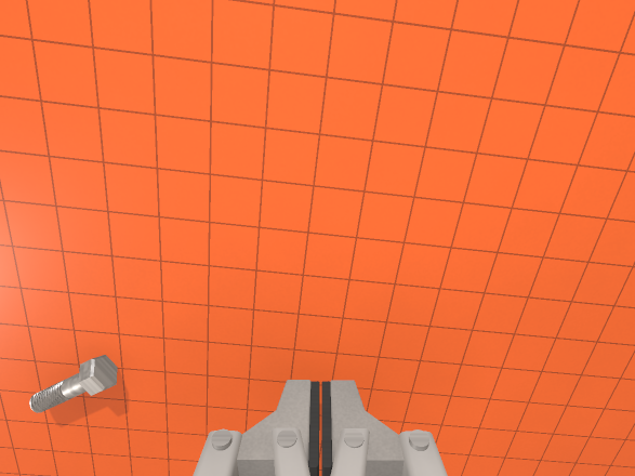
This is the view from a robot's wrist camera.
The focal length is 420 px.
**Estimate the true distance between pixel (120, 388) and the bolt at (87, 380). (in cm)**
1.6 cm

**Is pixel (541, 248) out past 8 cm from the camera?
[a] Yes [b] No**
[a] Yes

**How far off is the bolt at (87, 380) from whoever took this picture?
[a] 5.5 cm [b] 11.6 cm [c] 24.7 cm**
[b] 11.6 cm

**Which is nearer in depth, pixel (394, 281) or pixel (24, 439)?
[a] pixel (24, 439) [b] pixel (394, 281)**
[b] pixel (394, 281)

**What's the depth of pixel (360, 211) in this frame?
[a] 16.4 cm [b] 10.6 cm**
[b] 10.6 cm

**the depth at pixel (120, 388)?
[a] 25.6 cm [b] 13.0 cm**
[b] 13.0 cm

